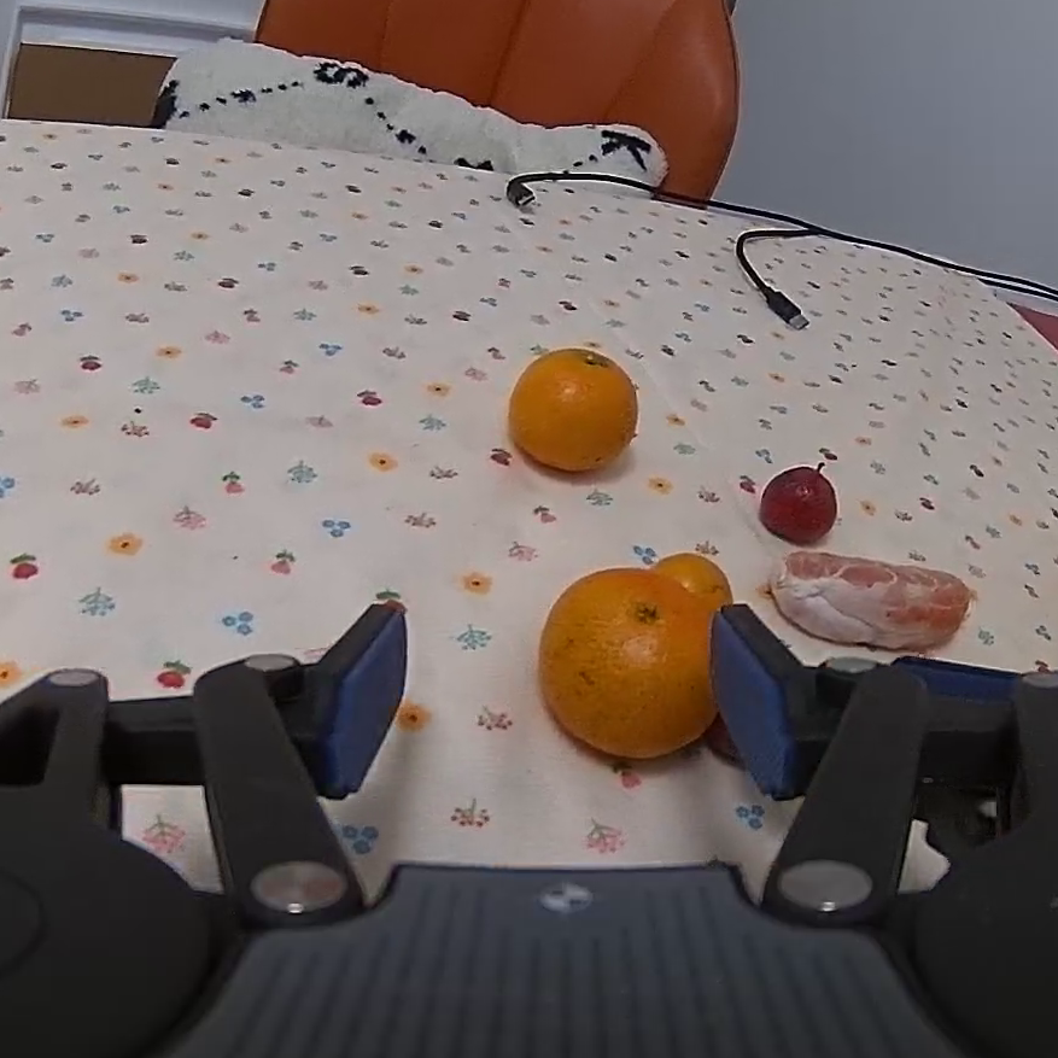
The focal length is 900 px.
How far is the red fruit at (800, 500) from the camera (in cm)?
29.2
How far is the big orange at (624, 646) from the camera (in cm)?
19.9
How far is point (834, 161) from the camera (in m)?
1.482
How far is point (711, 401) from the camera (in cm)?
34.9
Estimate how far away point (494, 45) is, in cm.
87.3
